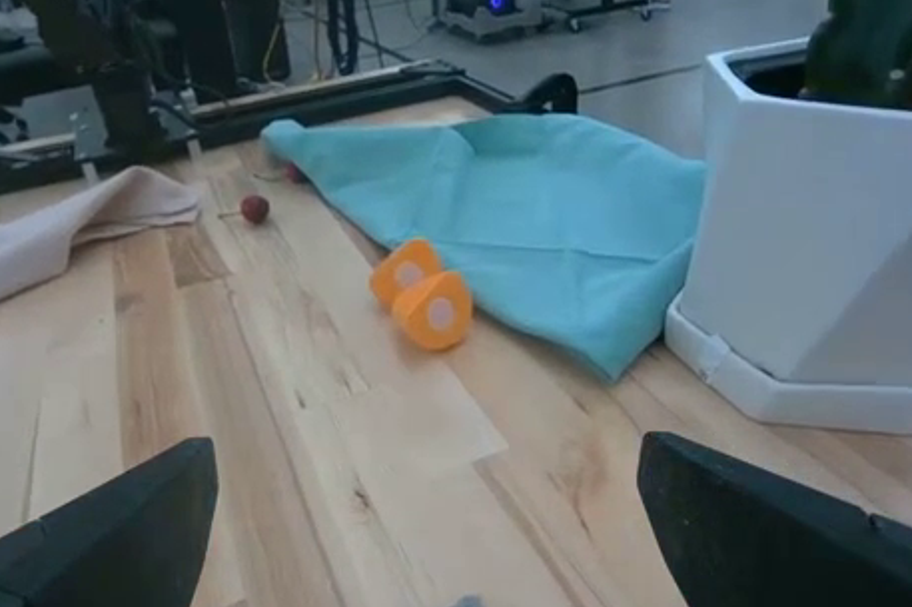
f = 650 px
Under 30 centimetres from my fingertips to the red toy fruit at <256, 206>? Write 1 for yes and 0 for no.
0
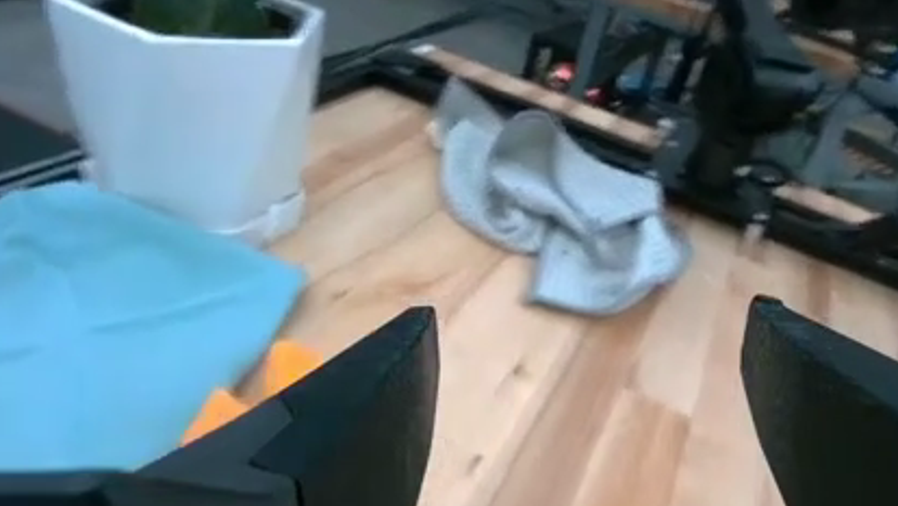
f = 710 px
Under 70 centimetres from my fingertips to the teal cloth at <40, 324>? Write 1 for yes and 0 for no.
1
